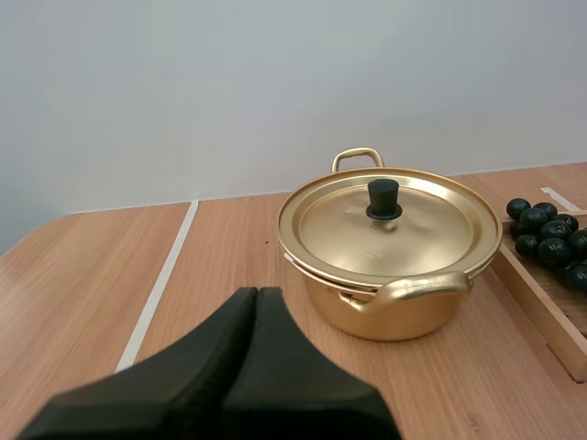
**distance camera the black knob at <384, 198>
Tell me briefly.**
Depth: 268 millimetres.

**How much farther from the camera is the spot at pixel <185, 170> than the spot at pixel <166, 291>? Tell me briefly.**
About 136 millimetres further away.

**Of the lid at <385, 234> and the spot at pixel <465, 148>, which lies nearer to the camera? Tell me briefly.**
The lid at <385, 234> is nearer.

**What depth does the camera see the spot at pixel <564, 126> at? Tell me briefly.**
460 millimetres or so.

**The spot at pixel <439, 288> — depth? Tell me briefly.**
It's about 195 millimetres away.

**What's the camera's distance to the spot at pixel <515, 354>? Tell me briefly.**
Its depth is about 251 millimetres.

